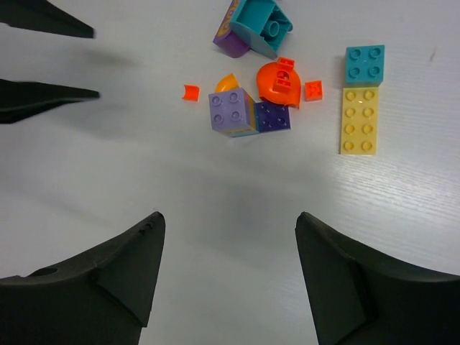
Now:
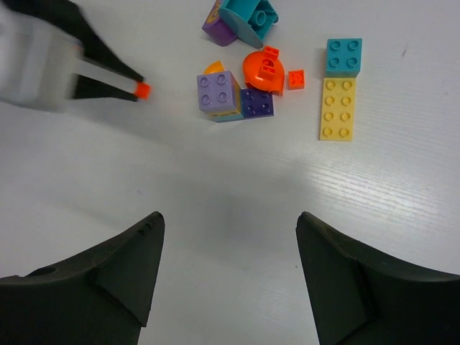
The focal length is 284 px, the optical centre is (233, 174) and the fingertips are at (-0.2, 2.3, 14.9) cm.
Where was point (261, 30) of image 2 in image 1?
[274, 41]
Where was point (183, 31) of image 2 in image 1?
[194, 44]
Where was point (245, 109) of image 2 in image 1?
[260, 123]
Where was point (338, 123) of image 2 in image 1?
[359, 137]
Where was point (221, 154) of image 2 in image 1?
[236, 170]
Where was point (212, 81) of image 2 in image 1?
[224, 100]
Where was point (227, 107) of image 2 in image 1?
[240, 125]
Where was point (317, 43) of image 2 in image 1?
[336, 50]
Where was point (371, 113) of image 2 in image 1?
[397, 124]
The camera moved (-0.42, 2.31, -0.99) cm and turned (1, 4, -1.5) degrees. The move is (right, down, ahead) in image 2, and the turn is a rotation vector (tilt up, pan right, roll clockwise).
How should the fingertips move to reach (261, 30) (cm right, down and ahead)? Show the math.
Match in image 1: (274, 41)
Lens distortion: small
With the camera's turn undone = (274, 41) rotated by (-1, -4, 1.5) degrees = (257, 49)
Shift in y = 49 - 30 = 19 px
Pixels from centre = 49 - 174 = -125 px
Depth = (focal length * move down - pixels from centre * move ahead) / shift = (284 * 2.31 - (-125) * (-0.99)) / 19 = (656.04 - 123.75) / 19 = 532.29 / 19 = 28.0 cm
Right of the camera = (x - centre x) * depth / focal length = (261 - 233) * 28.0 / 284 = 2.8 cm
Down from the camera = (y - centre y) * depth / focal length = (30 - 174) * 28.0 / 284 = -14.2 cm
Offset = (right, down, depth) - fingertips = (2.8, -14.2, 28.0) - (-0.2, 2.3, 14.9) = (3.0, -16.5, 13.1) cm
Would closing now pinch that exact spot? no
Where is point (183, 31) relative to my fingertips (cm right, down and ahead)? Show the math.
Match in image 1: (194, 44)
Lens distortion: small
With the camera's turn undone = (194, 44) rotated by (-1, -4, 1.5) degrees = (177, 47)
Shift in y = 47 - 31 = 16 px
Pixels from centre = 47 - 174 = -127 px
Depth = (focal length * move down - pixels from centre * move ahead) / shift = (284 * 2.31 - (-127) * (-0.99)) / 16 = (656.04 - 125.73) / 16 = 530.31 / 16 = 33.1 cm
Right of the camera ≈ -5.9 cm
Down from the camera ≈ -16.9 cm
Offset = (right, down, depth) - fingertips = (-5.9, -16.9, 33.1) - (-0.2, 2.3, 14.9) = (-5.7, -19.2, 18.2) cm
Would closing now pinch that exact spot? no
